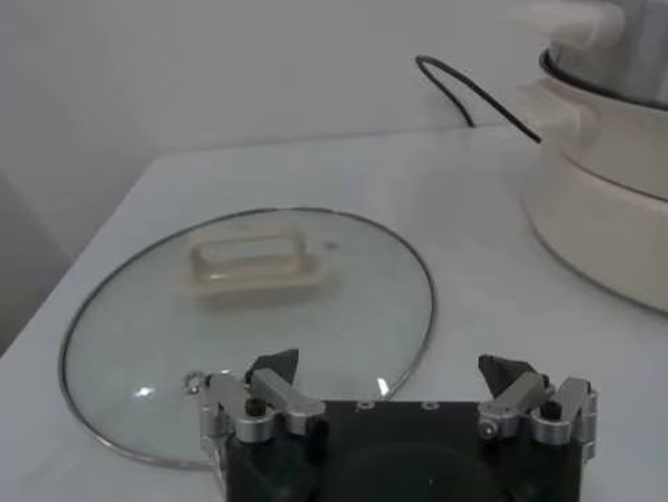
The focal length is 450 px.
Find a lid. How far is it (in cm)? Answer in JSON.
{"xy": [271, 281], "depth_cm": 33.4}
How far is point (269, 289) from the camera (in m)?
0.364
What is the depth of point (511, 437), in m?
0.151
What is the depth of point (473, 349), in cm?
30.9
